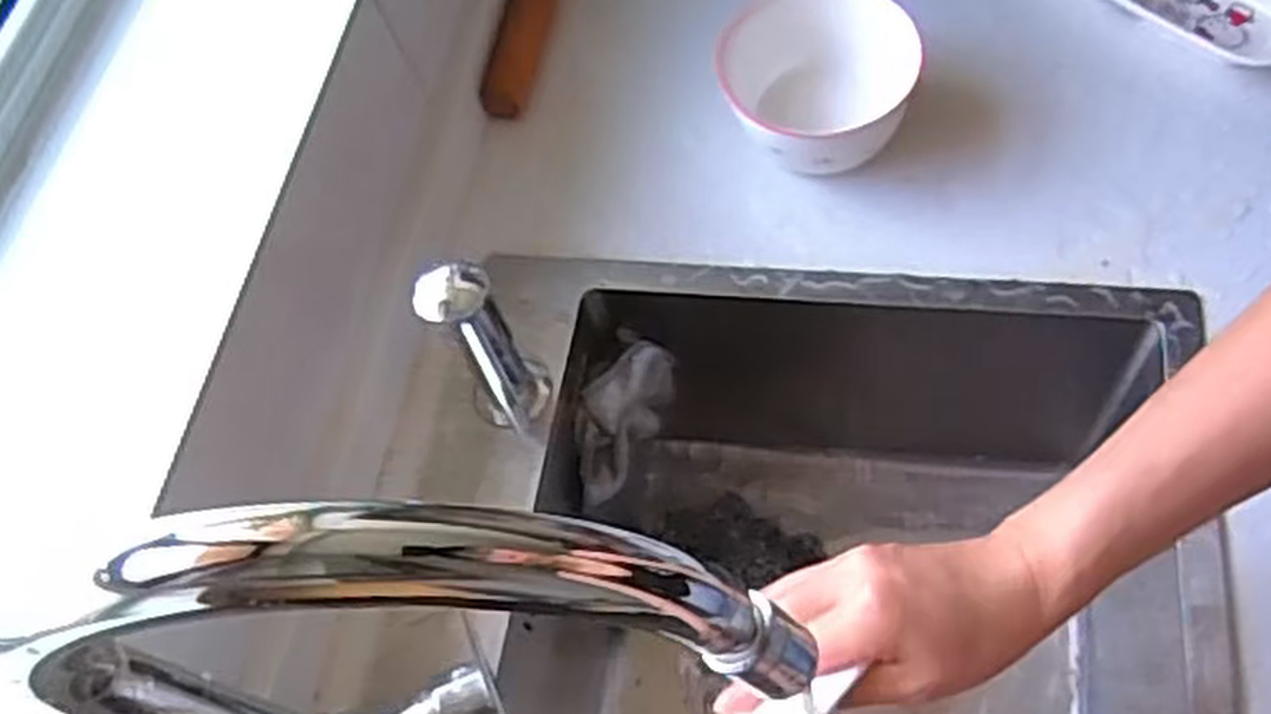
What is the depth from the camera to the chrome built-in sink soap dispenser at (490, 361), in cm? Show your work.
Opposite edges: (430, 269), (542, 436)
True size parallel to the image plane ≈ 11.0 cm
Size in the image = √((542 - 430)² + (436 - 269)²) = 201 px
Focal length ≈ 1060 px
Depth = focal length · true size / size in the image = 1060 · 11.0 / 201 = 58.0 cm
